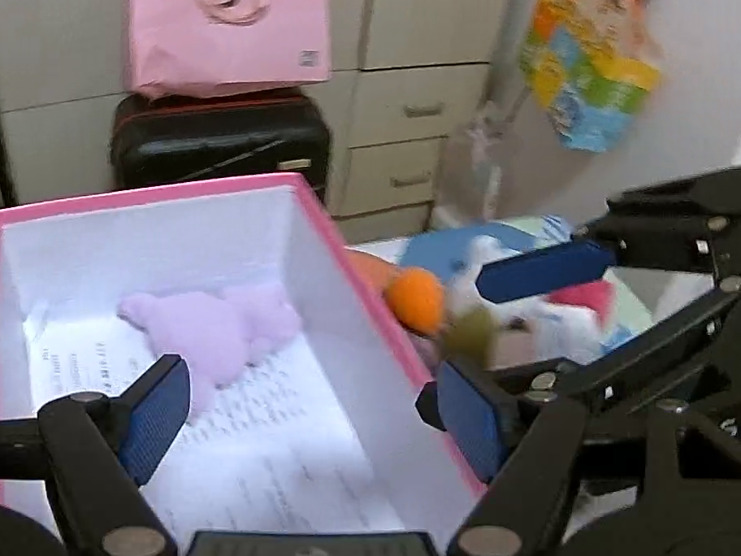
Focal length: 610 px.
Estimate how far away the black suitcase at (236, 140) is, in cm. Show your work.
True size ≈ 35.4 cm
Opposite edges: (112, 134), (330, 145)
Apparent size = √((330 − 112)² + (145 − 134)²) = 218 px
Distance from the camera = focal length × true size / apparent size = 610 × 35.4 / 218 = 99.1 cm
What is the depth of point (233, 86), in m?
0.943
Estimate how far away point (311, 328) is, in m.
0.419
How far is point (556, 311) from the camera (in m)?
0.362
